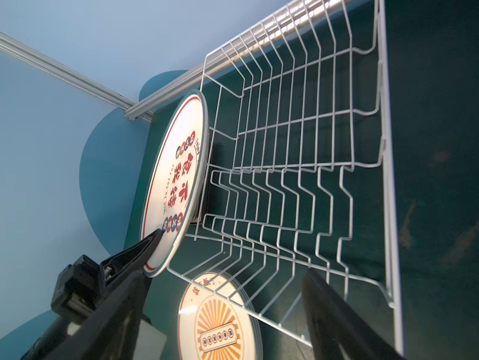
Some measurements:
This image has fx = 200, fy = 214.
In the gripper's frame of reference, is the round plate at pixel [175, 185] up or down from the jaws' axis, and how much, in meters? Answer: down 0.054
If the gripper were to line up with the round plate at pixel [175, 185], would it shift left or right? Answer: left
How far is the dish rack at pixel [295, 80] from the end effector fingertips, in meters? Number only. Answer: 0.413
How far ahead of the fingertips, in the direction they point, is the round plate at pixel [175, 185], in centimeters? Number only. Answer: 17.4
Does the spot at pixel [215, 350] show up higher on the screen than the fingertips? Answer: no
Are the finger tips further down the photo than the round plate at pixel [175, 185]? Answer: yes
